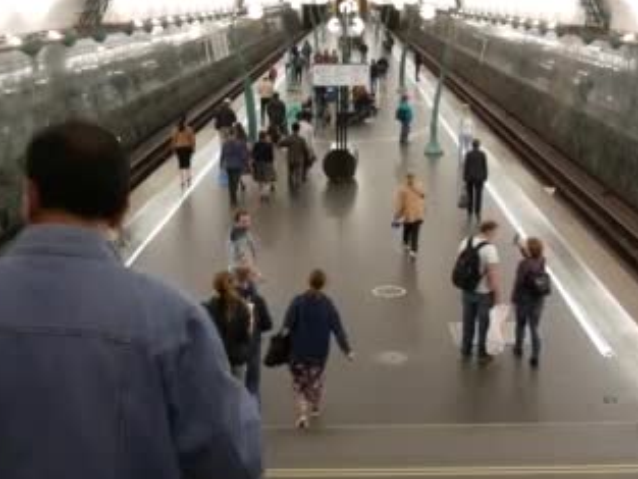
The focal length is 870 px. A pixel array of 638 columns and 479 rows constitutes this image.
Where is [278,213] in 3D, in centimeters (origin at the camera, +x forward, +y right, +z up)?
(1272, -58, 38)

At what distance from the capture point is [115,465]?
1.27m

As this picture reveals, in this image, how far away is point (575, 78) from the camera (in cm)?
1953

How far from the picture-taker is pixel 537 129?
23477mm

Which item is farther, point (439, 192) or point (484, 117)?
point (484, 117)

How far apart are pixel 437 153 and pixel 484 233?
32.4ft

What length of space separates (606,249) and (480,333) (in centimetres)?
480

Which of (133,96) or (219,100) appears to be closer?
(133,96)

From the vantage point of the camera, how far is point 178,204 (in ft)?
43.3

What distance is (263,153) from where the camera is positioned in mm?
13423

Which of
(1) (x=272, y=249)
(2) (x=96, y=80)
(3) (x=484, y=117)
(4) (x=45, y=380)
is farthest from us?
(3) (x=484, y=117)

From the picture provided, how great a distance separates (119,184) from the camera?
1.37 metres

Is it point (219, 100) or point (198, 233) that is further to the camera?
point (219, 100)

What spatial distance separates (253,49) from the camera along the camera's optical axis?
47316 millimetres

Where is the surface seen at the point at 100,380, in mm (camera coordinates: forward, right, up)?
(1258, -304, -197)

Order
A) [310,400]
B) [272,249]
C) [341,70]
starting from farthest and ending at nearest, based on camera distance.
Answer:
[341,70] > [272,249] > [310,400]

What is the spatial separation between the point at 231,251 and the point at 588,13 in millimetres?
18967

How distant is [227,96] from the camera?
101 ft

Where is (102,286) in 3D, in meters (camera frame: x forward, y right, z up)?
(1.29, -0.31, -0.07)

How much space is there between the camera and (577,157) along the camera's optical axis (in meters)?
18.7

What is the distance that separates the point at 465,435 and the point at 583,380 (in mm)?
2530

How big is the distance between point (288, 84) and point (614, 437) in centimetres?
2422

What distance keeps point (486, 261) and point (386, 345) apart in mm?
1290
